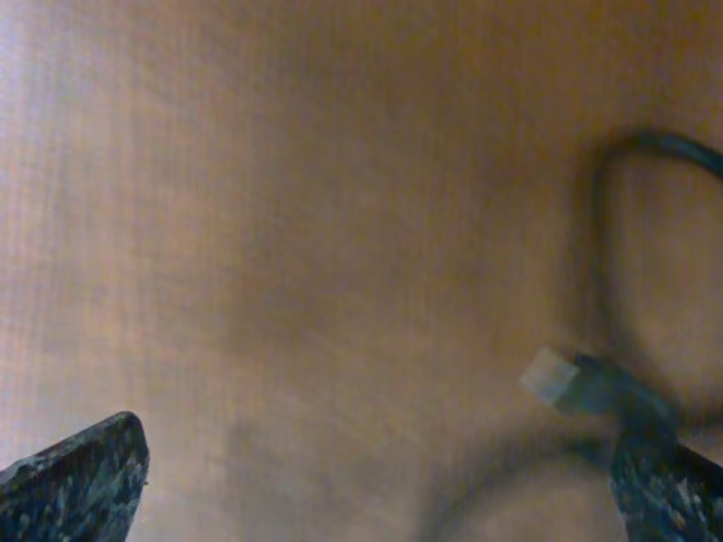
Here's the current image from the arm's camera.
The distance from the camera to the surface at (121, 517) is 8.8 cm.
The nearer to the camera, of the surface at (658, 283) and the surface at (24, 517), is the surface at (24, 517).
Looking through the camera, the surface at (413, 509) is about 14.4 cm away.
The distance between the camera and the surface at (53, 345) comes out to 12.1 cm.
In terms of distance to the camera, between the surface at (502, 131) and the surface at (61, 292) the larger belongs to the surface at (502, 131).
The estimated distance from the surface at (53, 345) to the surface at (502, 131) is 13.1 cm.
